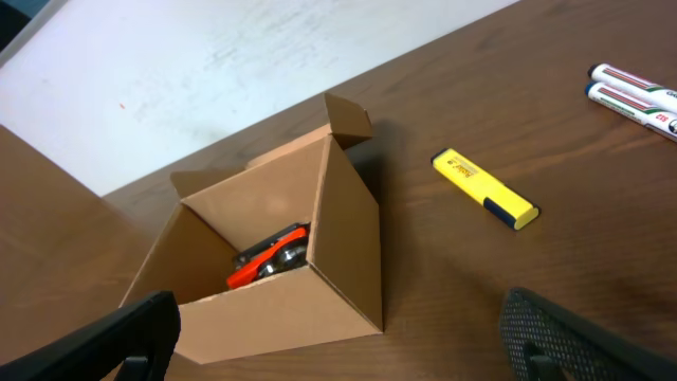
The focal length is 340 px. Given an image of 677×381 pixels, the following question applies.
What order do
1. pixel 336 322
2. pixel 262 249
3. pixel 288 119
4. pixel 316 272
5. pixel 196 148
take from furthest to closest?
pixel 196 148, pixel 288 119, pixel 262 249, pixel 336 322, pixel 316 272

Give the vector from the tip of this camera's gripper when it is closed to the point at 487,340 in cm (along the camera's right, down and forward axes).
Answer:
(9.6, 6.0, 12.0)

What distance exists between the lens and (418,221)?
0.310 meters

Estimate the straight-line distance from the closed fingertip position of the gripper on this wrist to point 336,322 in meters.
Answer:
0.163

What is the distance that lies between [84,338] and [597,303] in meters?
0.244

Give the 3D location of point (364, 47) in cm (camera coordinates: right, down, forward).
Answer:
(4.9, -23.8, 57.4)

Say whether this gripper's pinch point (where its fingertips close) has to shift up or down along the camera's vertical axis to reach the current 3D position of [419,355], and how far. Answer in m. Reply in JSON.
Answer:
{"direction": "down", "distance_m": 0.077}

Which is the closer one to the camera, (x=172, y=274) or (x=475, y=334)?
(x=475, y=334)

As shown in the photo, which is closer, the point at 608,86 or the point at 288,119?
the point at 608,86

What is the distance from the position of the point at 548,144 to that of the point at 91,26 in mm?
747

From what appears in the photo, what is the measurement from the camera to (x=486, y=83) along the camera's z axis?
400 millimetres

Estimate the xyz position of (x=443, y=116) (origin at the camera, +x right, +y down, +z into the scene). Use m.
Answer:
(0.126, -0.084, 0.397)

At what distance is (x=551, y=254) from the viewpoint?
0.755 feet

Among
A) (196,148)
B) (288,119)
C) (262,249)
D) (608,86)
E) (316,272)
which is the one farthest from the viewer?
(196,148)

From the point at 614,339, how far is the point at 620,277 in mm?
182

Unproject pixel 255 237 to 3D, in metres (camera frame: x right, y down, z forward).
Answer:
(-0.092, 0.056, 0.398)

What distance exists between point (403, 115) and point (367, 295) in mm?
266

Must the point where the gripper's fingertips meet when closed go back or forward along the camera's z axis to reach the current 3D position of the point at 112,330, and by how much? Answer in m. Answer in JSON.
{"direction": "back", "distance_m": 0.024}

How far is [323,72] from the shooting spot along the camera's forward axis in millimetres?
615

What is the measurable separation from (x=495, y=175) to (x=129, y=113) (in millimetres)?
754

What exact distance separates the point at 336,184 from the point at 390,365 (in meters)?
0.135

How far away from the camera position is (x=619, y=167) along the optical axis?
247mm

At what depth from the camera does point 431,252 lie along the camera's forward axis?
0.281m

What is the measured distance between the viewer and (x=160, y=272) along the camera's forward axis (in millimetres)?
315

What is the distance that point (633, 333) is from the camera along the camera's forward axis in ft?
0.593

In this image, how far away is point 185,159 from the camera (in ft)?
2.616

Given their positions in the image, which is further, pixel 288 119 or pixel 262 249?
pixel 288 119
